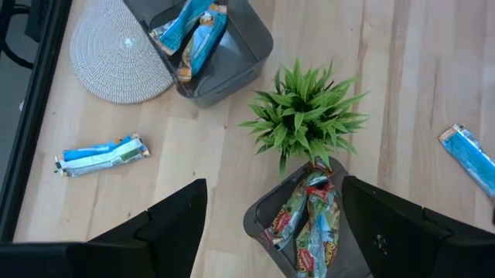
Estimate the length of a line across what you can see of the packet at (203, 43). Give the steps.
Real size ≈ 3.3 cm
Opposite edges: (191, 37), (212, 48)
Apparent size = sqrt((212 - 191)^2 + (48 - 37)^2) = 24 px
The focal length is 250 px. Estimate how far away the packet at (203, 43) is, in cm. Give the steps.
Distance = focal length * real size / apparent size = 250 * 3.3 / 24 = 34.4 cm
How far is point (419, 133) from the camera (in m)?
0.372
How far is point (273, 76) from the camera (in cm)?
39.5
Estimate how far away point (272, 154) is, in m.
0.379
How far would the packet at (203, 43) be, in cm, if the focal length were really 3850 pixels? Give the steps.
Distance = focal length * real size / apparent size = 3850 * 3.3 / 24 = 529.4 cm
